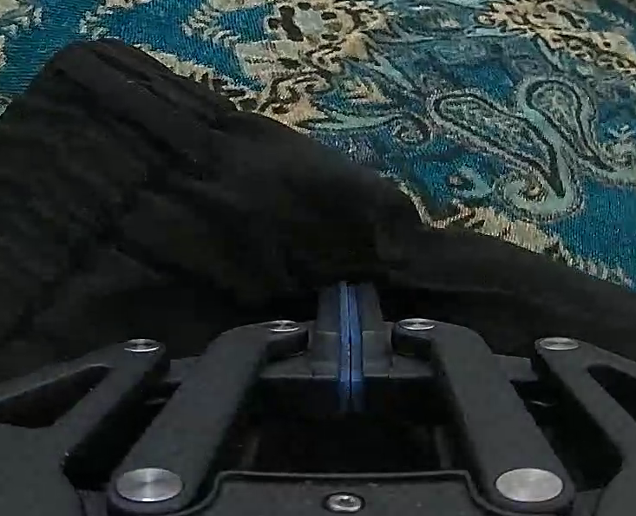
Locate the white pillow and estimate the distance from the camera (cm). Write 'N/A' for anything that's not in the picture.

N/A

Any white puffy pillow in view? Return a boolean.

False

For the spot at (213, 395) and the spot at (422, 65), whose distance to the camera is larger?

The spot at (422, 65).

Point to the teal patterned bedspread. Write 'N/A' for anything that's not in the picture.

(521, 81)

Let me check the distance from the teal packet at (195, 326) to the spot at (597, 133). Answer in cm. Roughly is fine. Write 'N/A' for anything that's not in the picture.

N/A

